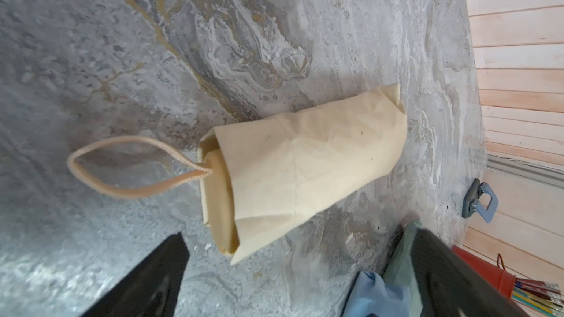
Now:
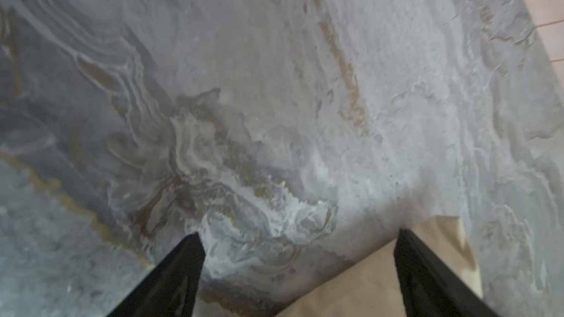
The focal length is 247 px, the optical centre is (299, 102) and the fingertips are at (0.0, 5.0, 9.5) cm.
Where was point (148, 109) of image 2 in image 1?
out of view
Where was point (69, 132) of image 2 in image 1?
out of view
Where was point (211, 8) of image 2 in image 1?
out of view
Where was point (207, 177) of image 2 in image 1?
out of view
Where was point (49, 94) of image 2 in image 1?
out of view
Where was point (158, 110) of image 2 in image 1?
out of view
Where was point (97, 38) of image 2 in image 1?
out of view
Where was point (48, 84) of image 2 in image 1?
out of view
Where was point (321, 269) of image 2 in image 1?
[296, 104]
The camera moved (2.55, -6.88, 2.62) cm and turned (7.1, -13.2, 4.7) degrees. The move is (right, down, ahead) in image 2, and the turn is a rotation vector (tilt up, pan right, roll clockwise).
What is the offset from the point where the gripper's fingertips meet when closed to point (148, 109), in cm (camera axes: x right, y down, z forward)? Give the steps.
Match in image 1: out of view, so can't triangulate
Estimated depth ≈ 9.9 cm
Right of the camera = (x - centre x) * depth / focal length = (148 - 299) * 9.9 / 247 = -6.1 cm
Down from the camera = (y - centre y) * depth / focal length = (109 - 102) * 9.9 / 247 = 0.3 cm
From the fingertips = (right, down, depth) - fingertips = (-6.1, 0.3, 9.9) - (0.0, 5.0, 9.5) = (-6.1, -4.7, 0.4) cm
Between the fingers? no
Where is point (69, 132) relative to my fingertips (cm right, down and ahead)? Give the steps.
Match in image 1: out of view, so can't triangulate
Estimated depth ≈ 8.7 cm
Right of the camera = (x - centre x) * depth / focal length = (69 - 299) * 8.7 / 247 = -8.1 cm
Down from the camera = (y - centre y) * depth / focal length = (132 - 102) * 8.7 / 247 = 1.1 cm
From the fingertips = (right, down, depth) - fingertips = (-8.1, 1.1, 8.7) - (0.0, 5.0, 9.5) = (-8.1, -3.9, -0.8) cm
Between the fingers? no
